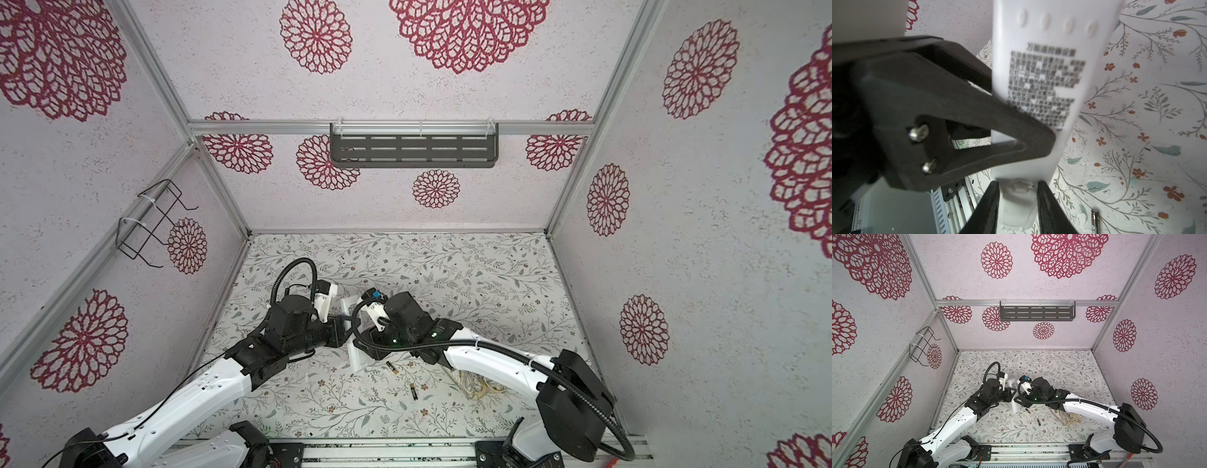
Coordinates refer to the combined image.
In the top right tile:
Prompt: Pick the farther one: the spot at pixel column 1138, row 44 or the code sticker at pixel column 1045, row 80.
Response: The spot at pixel column 1138, row 44.

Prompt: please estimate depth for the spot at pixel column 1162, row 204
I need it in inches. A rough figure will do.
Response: About 7 in.

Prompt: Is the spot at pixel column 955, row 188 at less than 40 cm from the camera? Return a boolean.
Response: True

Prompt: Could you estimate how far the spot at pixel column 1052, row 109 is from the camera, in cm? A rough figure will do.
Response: About 6 cm.

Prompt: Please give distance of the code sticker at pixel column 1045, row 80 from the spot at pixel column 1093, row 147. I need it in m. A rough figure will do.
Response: About 0.21 m.

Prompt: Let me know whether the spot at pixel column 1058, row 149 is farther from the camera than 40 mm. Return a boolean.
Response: True

